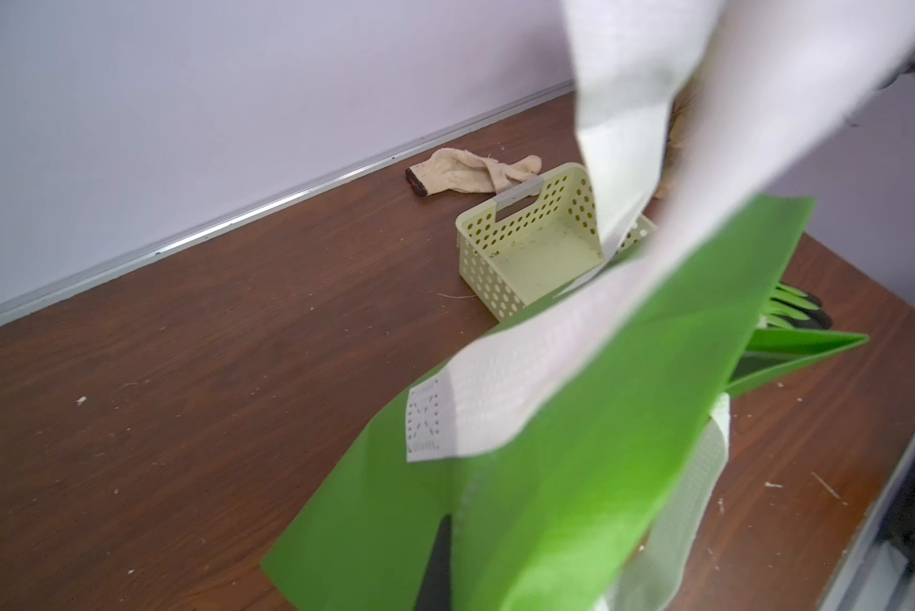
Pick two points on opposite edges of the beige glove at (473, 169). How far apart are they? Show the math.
True span ≈ 21.7 cm
Edges: (405, 173), (541, 166)
Span in pixels = √((541 − 405)² + (173 − 166)²) = 136 px
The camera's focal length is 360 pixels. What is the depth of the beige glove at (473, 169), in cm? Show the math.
Depth = focal length × true span / span in pixels = 360 × 21.7 / 136 = 57.4 cm
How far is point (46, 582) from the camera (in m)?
0.30
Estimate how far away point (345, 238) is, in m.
0.50
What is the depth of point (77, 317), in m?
0.42
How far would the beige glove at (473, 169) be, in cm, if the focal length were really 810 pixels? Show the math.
Depth = focal length × true span / span in pixels = 810 × 21.7 / 136 = 129.2 cm
